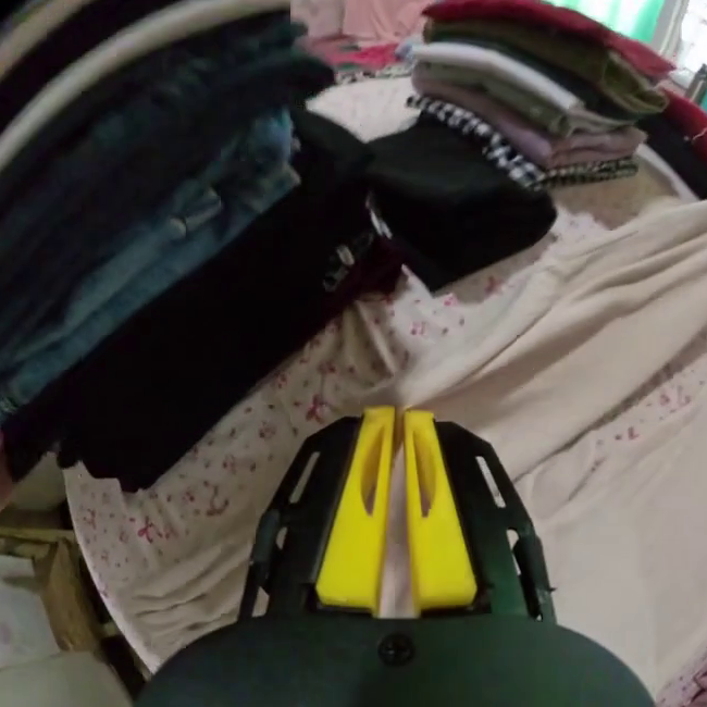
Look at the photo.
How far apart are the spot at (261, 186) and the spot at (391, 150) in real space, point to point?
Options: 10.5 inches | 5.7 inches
10.5 inches
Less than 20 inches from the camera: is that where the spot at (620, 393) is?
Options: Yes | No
Yes
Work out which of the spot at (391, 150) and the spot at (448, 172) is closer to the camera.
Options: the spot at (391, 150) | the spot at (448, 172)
the spot at (448, 172)
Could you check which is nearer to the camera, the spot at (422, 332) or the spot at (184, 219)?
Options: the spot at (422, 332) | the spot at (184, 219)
the spot at (184, 219)
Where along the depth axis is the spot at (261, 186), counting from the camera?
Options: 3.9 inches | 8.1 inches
8.1 inches
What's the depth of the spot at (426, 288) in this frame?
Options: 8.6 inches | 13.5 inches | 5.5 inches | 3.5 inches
13.5 inches
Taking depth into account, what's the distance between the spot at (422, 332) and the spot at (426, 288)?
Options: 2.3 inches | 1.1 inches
2.3 inches
